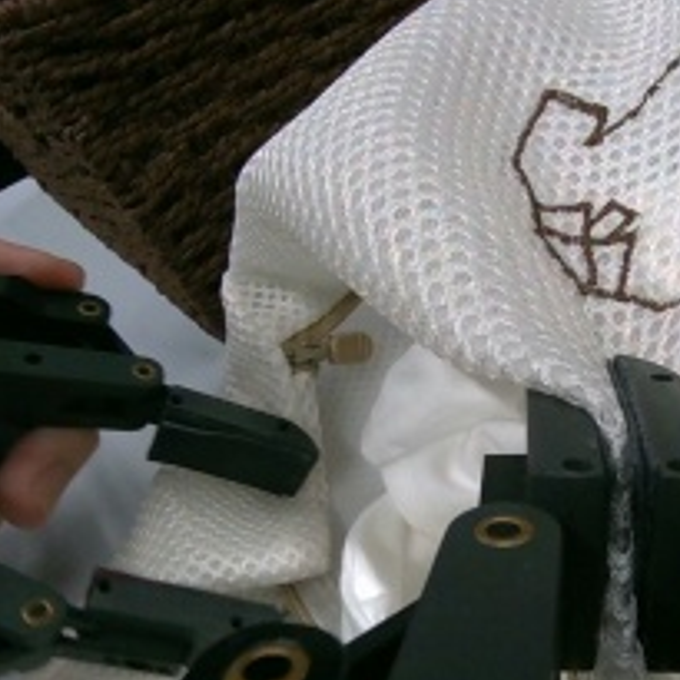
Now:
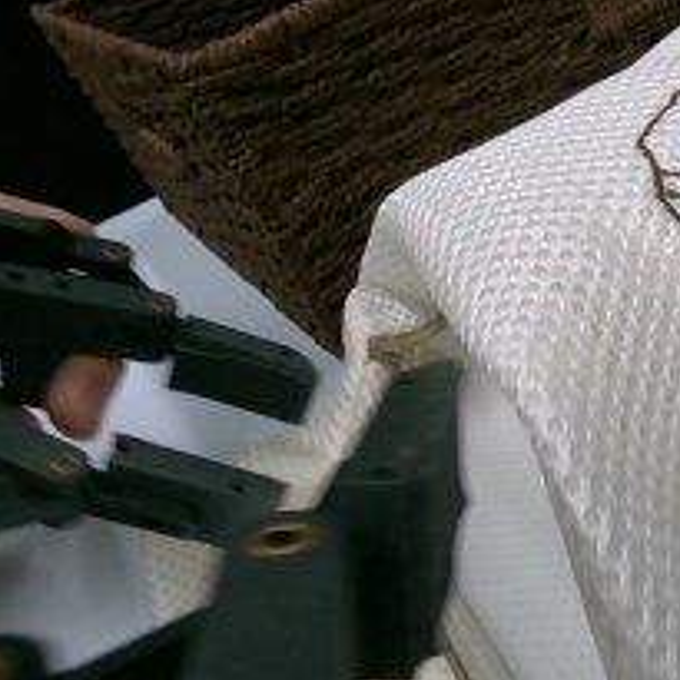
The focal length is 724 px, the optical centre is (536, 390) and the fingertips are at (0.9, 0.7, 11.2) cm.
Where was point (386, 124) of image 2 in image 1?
[250, 83]
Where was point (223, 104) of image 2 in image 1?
[46, 63]
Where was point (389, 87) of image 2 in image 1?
[248, 41]
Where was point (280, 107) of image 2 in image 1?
[118, 66]
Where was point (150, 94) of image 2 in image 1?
out of view
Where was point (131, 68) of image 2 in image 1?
out of view
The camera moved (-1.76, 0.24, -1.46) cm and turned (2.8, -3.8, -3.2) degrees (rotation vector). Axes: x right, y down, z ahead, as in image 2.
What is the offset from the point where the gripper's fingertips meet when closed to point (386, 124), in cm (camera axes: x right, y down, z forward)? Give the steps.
In image 1: (250, 83)
Lens distortion: small
With the camera's turn undone = (250, 83) rotated by (-2.8, 3.8, 3.2) degrees = (325, 117)
Disparity in x = 325 - 386 = -61 px
Pixels from centre = 325 - 536 = -211 px
Depth = (focal length × move right - pixels from centre × move ahead) / disparity = (724 × (-1.76) - (-211) × (-1.46)) / (-61) = (-1274.24 - 308.06) / (-61) = -1582.3 / (-61) = 25.9 cm
Right of the camera = (x - centre x) × depth / focal length = (386 - 536) × 25.9 / 724 = -5.4 cm
Down from the camera = (y - centre y) × depth / focal length = (124 - 390) × 25.9 / 724 = -9.5 cm
Offset = (right, down, depth) - fingertips = (-5.4, -9.5, 25.9) - (0.9, 0.7, 11.2) = (-6.3, -10.2, 14.7) cm
Between the fingers? no
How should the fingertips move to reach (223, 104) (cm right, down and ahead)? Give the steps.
In image 1: (46, 63)
Lens distortion: small
With the camera's turn undone = (46, 63) rotated by (-2.8, 3.8, 3.2) degrees = (139, 93)
Disparity in x = 139 - 223 = -84 px
Pixels from centre = 139 - 536 = -397 px
Depth = (focal length × move right - pixels from centre × move ahead) / disparity = (724 × (-1.76) - (-397) × (-1.46)) / (-84) = (-1274.24 - 579.62) / (-84) = -1853.86 / (-84) = 22.1 cm
Right of the camera = (x - centre x) × depth / focal length = (223 - 536) × 22.1 / 724 = -9.6 cm
Down from the camera = (y - centre y) × depth / focal length = (104 - 390) × 22.1 / 724 = -8.7 cm
Offset = (right, down, depth) - fingertips = (-9.6, -8.7, 22.1) - (0.9, 0.7, 11.2) = (-10.5, -9.4, 10.9) cm
Between the fingers? no
